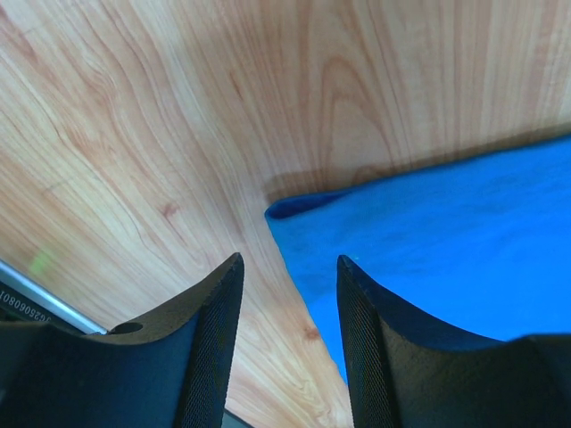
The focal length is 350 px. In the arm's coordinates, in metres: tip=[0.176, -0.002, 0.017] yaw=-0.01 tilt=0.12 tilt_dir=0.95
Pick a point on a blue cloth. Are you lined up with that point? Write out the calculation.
Blue cloth: pixel (467, 238)
Going straight down, the gripper lands at: (288, 253)
Error right in the image ≈ 0.083 m
Error up in the image ≈ 0.000 m
Image right, in the arm's axes = (cos(yaw), sin(yaw)) = (cos(-0.01), sin(-0.01)) = (1.000, -0.010)
Image up, in the arm's axes = (-sin(yaw), cos(yaw)) = (0.010, 1.000)
Move = error right · image right + error up · image up = 0.083 · (1.000, -0.010) + 0.000 · (0.010, 1.000) = (0.083, -0.001) m
New position = tip + move = (0.176, -0.002) + (0.083, -0.001) = (0.259, -0.003) m
Distance to move = √(0.083² + (-0.001)²) = 0.083 m
Lined up (within 0.02 m)? 0.083 ≥ 0.02, so no
